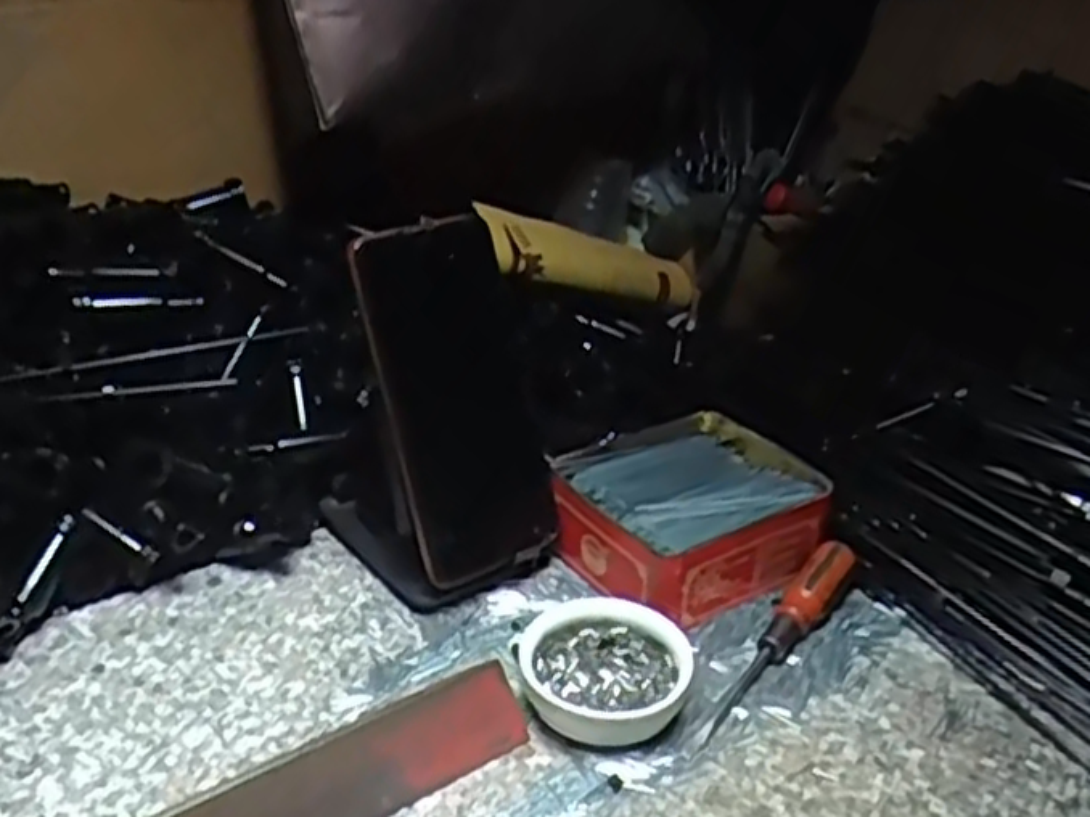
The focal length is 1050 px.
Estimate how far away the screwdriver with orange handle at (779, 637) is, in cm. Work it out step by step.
Endpoints: (854, 553), (699, 746)
Physical size ≈ 11.3 cm
Size in the image = √((854 − 699)² + (746 − 553)²) = 248 px
Distance = focal length × physical size / size in the image = 1050 × 11.3 / 248 = 47.8 cm
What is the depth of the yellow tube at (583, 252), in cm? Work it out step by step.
Endpoints: (491, 237), (695, 293)
Physical size ≈ 15.1 cm
Size in the image = √((695 − 491)² + (293 − 237)²) = 212 px
Distance = focal length × physical size / size in the image = 1050 × 15.1 / 212 = 74.8 cm
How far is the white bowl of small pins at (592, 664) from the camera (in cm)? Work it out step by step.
Endpoints: (515, 665), (695, 665)
Physical size ≈ 7.7 cm
Size in the image = 695 − 515 = 180 px
Distance = focal length × physical size / size in the image = 1050 × 7.7 / 180 = 44.9 cm
